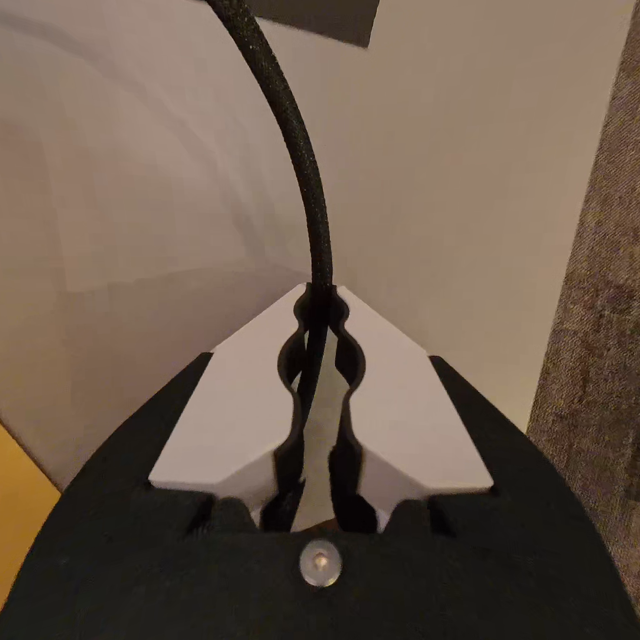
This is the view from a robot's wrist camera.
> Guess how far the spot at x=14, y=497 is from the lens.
6.1 inches
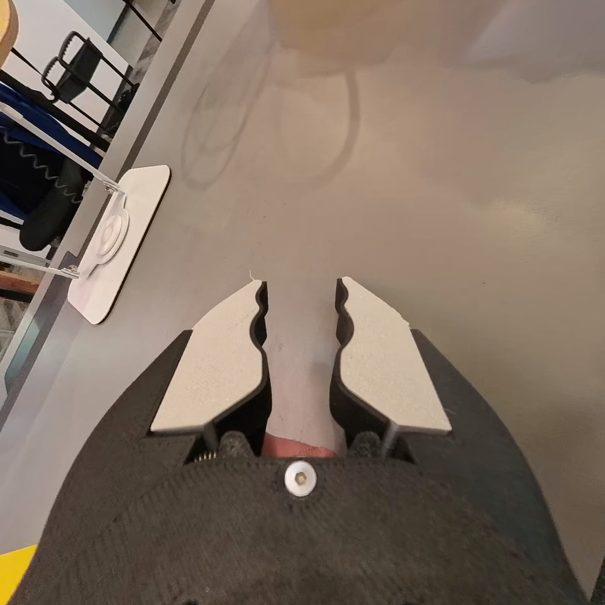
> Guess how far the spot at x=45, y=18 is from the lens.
111.8 inches
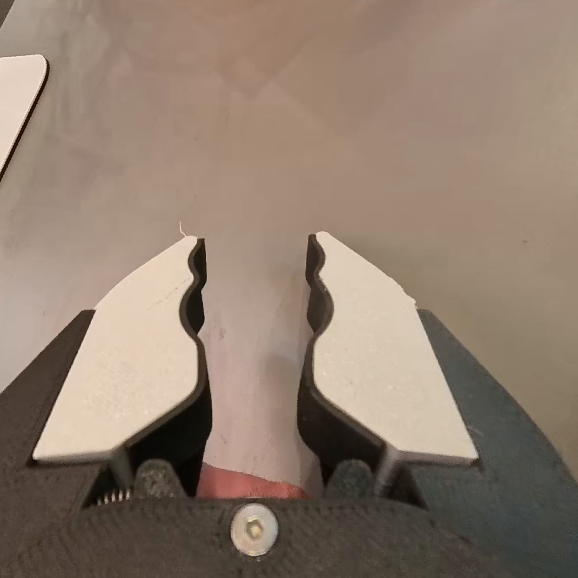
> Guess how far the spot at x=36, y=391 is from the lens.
2.7 inches
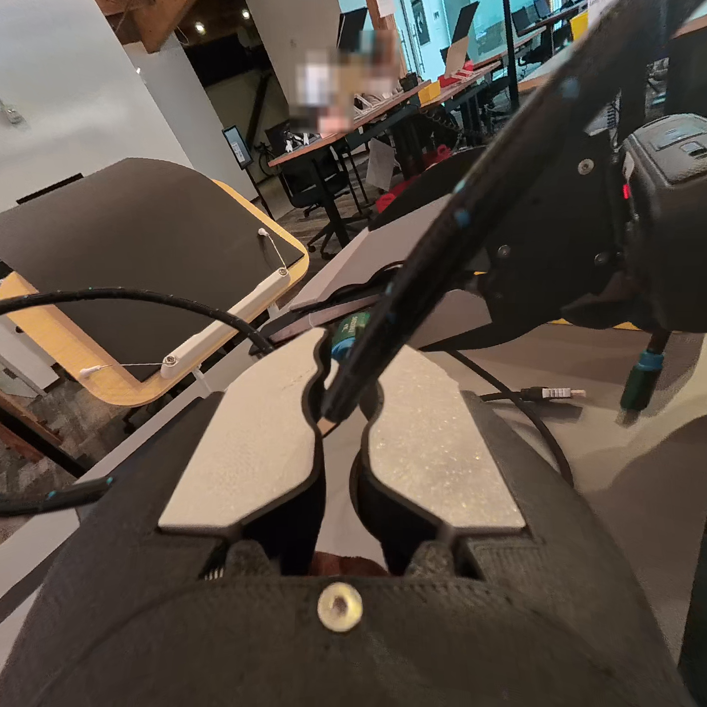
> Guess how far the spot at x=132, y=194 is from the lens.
20.9 inches
